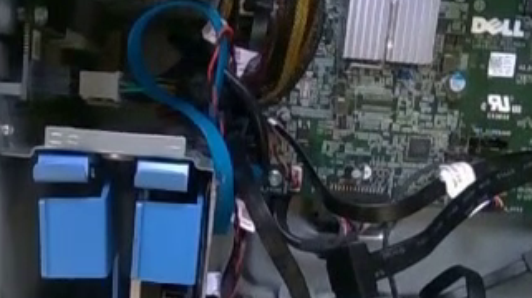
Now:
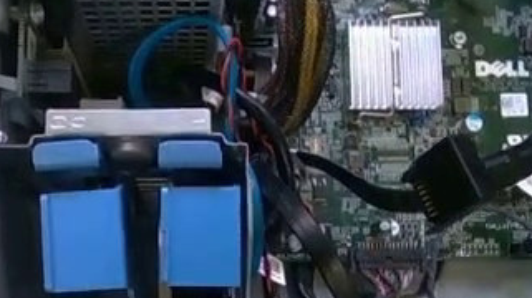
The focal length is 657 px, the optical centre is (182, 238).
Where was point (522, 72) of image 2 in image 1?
[517, 32]
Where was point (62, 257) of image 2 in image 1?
[54, 251]
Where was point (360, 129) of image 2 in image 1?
[349, 78]
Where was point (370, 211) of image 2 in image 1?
[347, 155]
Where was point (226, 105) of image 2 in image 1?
[211, 91]
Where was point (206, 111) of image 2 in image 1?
[182, 139]
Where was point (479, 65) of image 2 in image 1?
[477, 21]
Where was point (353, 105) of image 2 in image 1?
[346, 53]
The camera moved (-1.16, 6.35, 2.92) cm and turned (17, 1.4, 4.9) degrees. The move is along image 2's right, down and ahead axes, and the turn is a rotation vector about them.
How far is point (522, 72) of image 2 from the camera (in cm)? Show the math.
In image 1: (517, 32)
Lens distortion: small
Corrected for the turn = (517, 32) rotated by (-17, -1.4, -4.9) degrees = (471, 209)
Parallax in y = 209 - 72 = 137 px
Pixels from centre = 209 - 238 = -29 px
Depth = (focal length * move down - pixels from centre * move ahead) / parallax = (657 * 6.35 - (-29) * 2.92) / 137 = (4171.95 - (-84.68)) / 137 = 4256.63 / 137 = 31.1 cm
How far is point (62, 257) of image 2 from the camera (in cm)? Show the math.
In image 1: (54, 251)
Lens distortion: small
Corrected for the turn = (54, 251) rotated by (-17, -1.4, -4.9) degrees = (40, 466)
Parallax in y = 466 - 257 = 209 px
Pixels from centre = 466 - 238 = 228 px
Depth = (focal length * move down - pixels from centre * move ahead) / parallax = (657 * 6.35 - 228 * 2.92) / 209 = (4171.95 - 665.76) / 209 = 3506.19 / 209 = 16.8 cm
